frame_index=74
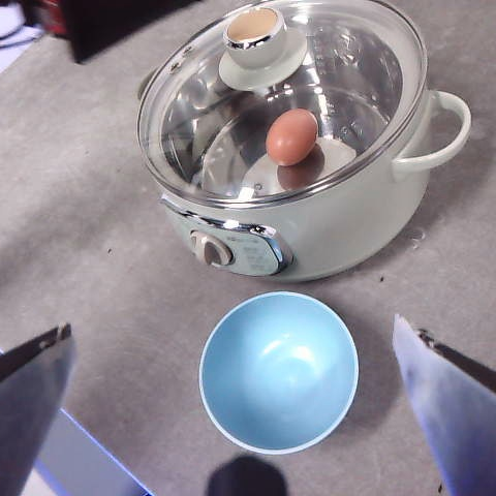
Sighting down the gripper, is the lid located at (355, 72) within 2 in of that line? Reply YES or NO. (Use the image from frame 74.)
NO
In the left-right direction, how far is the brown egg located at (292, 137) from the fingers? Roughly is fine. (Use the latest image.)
Something like 2 in to the right.
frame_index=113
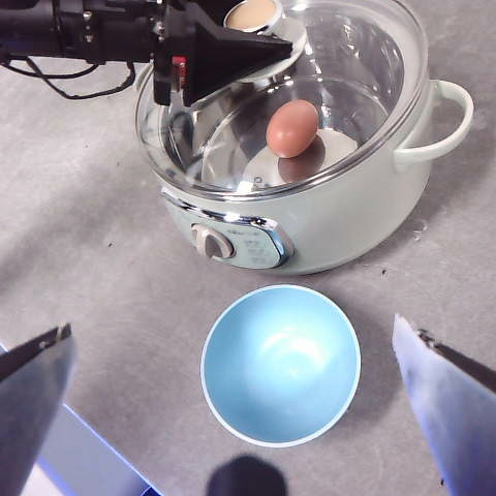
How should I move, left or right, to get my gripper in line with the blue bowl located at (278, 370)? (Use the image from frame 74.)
Right, that's it.
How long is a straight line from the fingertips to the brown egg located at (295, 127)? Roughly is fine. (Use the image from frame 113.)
12 in.
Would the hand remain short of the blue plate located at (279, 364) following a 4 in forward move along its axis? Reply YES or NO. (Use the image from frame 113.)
YES
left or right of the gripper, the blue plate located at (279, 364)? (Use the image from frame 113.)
Looks like right.
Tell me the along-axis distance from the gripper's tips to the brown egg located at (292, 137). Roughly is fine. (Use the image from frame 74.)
Approximately 12 in.
